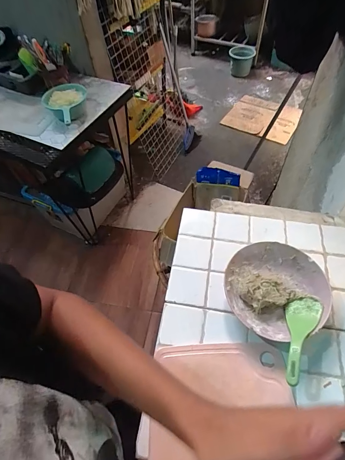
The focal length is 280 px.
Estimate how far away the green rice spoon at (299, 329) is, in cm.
49.0
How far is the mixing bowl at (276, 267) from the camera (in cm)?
56.5
